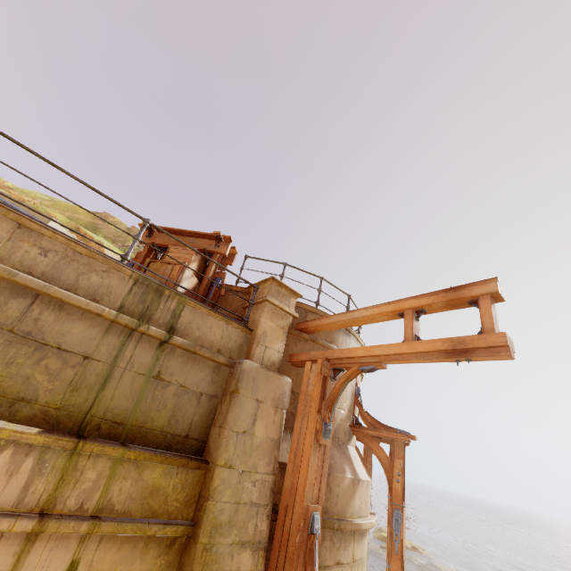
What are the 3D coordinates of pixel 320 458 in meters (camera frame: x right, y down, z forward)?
(0.54, 2.65, 4.38)

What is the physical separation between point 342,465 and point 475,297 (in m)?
3.89

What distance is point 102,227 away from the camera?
22109 mm

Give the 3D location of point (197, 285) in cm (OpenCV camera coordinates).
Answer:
(-183, -1, 595)

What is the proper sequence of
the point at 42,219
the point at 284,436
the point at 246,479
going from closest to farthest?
the point at 246,479 → the point at 284,436 → the point at 42,219

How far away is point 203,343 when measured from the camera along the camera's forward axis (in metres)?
4.58

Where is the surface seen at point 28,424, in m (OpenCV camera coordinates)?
(-2.75, 1.48, 3.05)

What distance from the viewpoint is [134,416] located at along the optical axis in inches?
146

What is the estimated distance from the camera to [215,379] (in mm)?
4559

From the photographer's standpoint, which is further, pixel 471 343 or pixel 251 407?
pixel 251 407

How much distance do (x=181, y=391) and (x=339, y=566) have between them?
12.7 ft

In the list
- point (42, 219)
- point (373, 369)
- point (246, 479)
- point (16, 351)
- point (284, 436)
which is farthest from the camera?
point (42, 219)

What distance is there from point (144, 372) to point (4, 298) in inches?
69.1

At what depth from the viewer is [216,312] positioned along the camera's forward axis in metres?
4.81

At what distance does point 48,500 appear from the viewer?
288cm

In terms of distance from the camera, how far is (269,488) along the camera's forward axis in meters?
4.18

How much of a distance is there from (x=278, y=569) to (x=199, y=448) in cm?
189

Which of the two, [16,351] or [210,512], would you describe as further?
[210,512]

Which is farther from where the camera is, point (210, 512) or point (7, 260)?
point (210, 512)

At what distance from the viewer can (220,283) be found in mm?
6254

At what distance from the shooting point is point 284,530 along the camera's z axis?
4062 mm

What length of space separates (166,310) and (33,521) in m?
2.51

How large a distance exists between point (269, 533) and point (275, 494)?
1.56 feet
